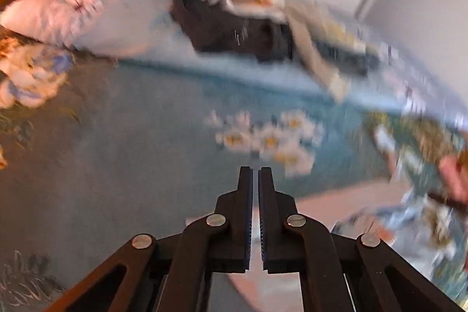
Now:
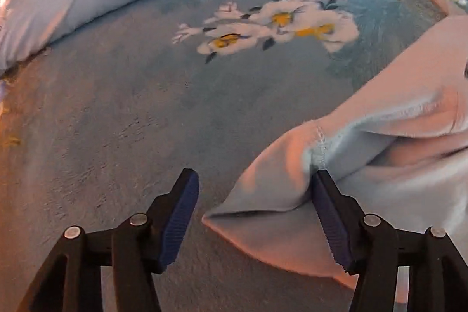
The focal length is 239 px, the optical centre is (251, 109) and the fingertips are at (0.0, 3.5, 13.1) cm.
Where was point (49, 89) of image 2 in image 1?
[111, 98]
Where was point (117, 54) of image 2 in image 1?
[167, 108]
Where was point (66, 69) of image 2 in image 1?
[128, 93]
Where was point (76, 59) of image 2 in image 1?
[137, 91]
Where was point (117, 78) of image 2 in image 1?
[162, 127]
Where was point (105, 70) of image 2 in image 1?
[155, 114]
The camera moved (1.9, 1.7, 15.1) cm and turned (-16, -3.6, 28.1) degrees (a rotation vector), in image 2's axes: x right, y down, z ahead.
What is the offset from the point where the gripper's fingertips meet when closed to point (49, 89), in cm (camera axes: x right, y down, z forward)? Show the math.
Same point in image 1: (111, 98)
Lens distortion: too large to triangulate
Estimated depth ≈ 19.8 cm
Right of the camera ≈ -22.9 cm
Down from the camera ≈ -2.3 cm
Offset = (right, down, depth) - fingertips = (-22.9, -2.3, 19.8) - (0.0, 3.5, 13.1) = (-22.9, -5.8, 6.7) cm
Between the fingers? no
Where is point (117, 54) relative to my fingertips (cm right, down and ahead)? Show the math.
Same point in image 1: (167, 108)
Lens distortion: too large to triangulate
Estimated depth ≈ 22.0 cm
Right of the camera ≈ -14.2 cm
Down from the camera ≈ -5.9 cm
Offset = (right, down, depth) - fingertips = (-14.2, -5.9, 22.0) - (0.0, 3.5, 13.1) = (-14.2, -9.4, 8.9) cm
Between the fingers? no
